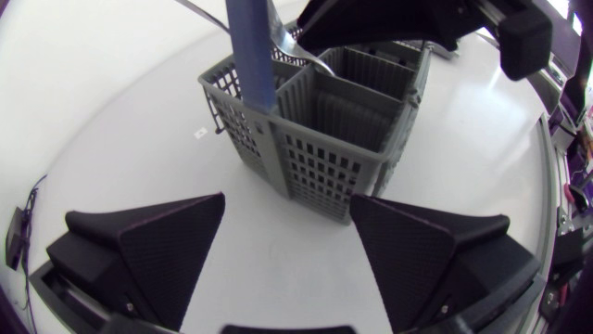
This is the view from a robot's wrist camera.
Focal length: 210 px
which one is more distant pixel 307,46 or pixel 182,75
Pixel 182,75
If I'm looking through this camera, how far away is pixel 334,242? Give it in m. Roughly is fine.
0.18 m
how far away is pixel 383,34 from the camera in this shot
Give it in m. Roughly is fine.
0.09 m
